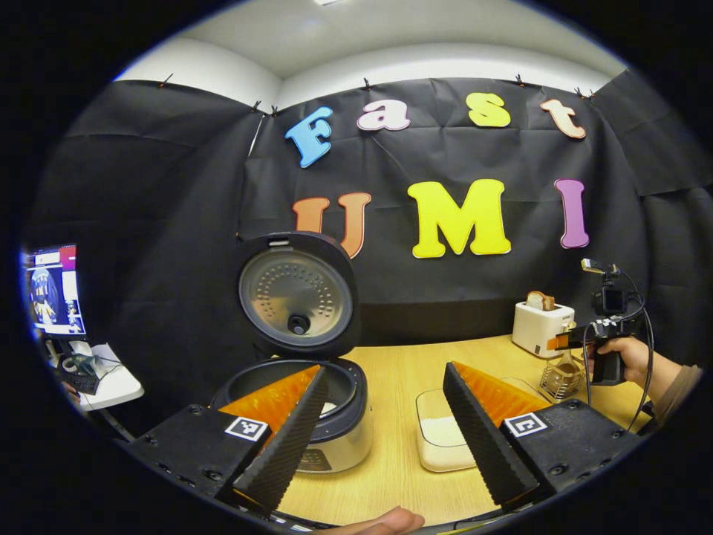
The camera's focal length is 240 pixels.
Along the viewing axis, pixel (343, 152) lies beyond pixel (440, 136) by 5.8 in.
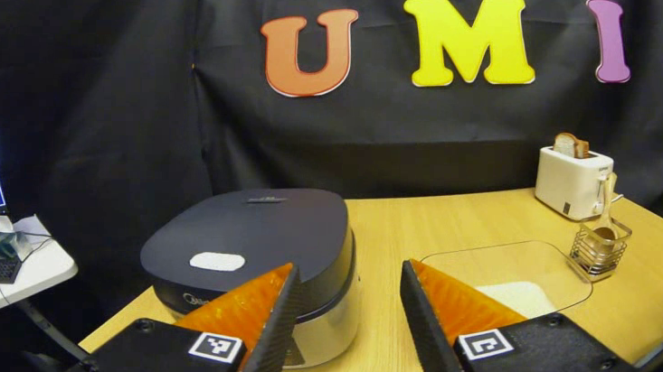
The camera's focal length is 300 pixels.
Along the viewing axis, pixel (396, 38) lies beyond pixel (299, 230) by 15.0 in.
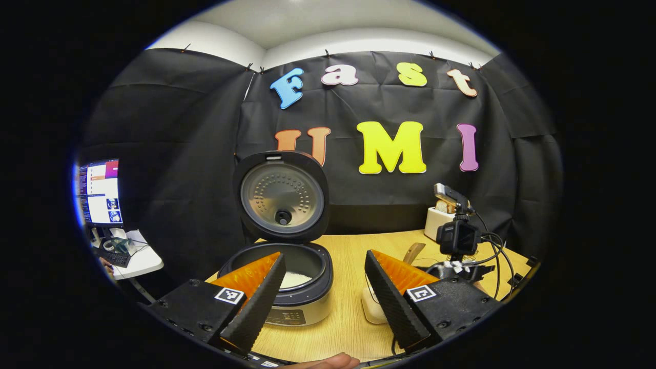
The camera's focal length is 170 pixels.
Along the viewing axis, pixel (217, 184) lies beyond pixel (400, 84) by 5.1 in.
